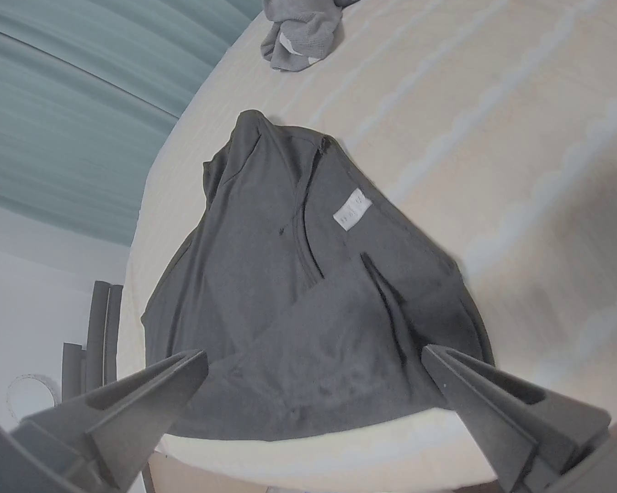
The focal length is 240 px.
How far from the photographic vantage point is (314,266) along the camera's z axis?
198mm

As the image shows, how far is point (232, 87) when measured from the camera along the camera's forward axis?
21.52 inches

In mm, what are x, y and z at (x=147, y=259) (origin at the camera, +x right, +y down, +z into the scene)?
(-493, 43, 643)

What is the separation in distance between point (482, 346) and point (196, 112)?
105.2cm

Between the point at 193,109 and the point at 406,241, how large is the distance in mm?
1099

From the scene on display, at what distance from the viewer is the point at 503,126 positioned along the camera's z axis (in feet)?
0.40

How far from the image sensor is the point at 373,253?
0.17 metres

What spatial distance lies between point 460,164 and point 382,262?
88mm

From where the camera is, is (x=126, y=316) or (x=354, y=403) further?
(x=126, y=316)

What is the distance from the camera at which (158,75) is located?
3.513 ft

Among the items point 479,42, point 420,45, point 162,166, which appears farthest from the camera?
point 162,166

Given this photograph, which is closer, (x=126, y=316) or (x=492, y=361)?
(x=492, y=361)

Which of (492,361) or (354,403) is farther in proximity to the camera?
(354,403)

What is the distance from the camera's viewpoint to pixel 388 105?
19.2 centimetres

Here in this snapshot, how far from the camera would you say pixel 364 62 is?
0.23m

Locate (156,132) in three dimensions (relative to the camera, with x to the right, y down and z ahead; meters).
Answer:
(-1.061, -0.784, 1.362)

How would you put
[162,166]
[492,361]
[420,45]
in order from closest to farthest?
[492,361] < [420,45] < [162,166]

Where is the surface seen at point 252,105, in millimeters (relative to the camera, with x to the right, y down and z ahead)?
(-105, -266, 397)

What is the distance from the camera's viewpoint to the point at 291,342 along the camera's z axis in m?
0.19

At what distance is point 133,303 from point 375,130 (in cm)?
81.6

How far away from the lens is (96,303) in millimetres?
1684

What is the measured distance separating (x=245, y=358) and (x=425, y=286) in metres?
0.19

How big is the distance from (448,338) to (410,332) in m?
0.02
